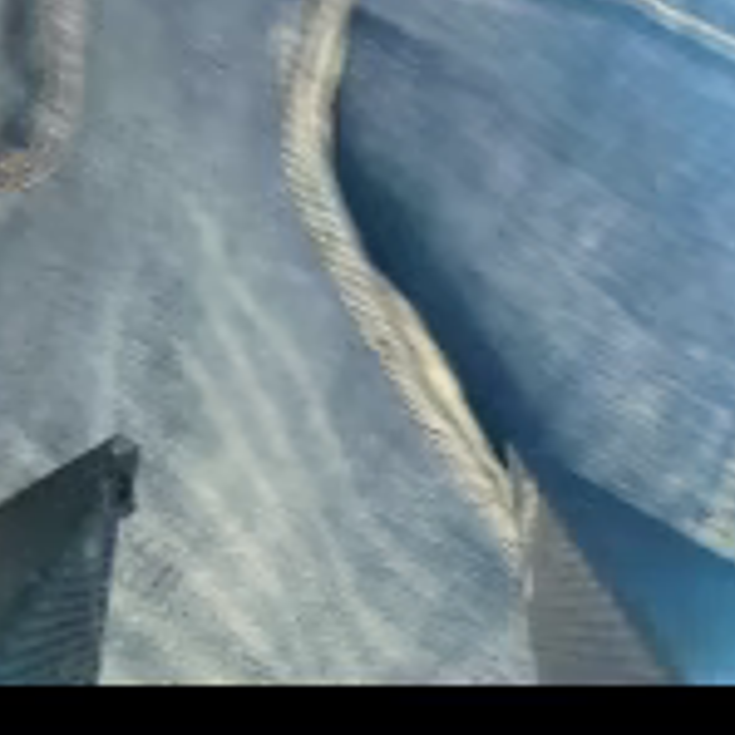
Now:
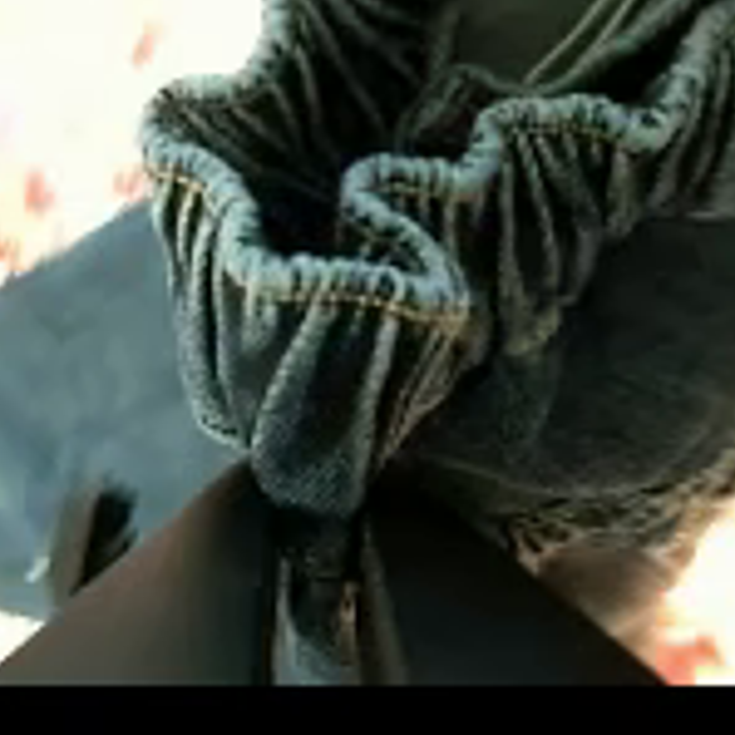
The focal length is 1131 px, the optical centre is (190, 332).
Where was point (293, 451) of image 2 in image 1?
moved
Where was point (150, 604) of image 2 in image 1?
on the gripper
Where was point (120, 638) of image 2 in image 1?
on the gripper
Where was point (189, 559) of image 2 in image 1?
on the gripper
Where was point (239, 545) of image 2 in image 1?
on the gripper
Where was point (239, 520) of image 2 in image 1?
on the gripper
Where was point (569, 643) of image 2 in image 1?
on the gripper
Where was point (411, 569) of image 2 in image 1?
on the gripper
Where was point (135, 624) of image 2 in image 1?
on the gripper
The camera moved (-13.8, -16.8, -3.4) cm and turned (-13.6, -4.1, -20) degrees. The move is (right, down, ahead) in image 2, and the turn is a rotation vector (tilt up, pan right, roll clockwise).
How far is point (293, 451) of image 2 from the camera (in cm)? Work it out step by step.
Match in image 1: it moved, so can't triangulate
Depth by eye ≈ 12.0 cm
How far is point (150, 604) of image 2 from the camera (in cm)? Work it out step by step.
Match in image 1: it moves with the camera, so can't triangulate
Depth by eye ≈ 11.2 cm
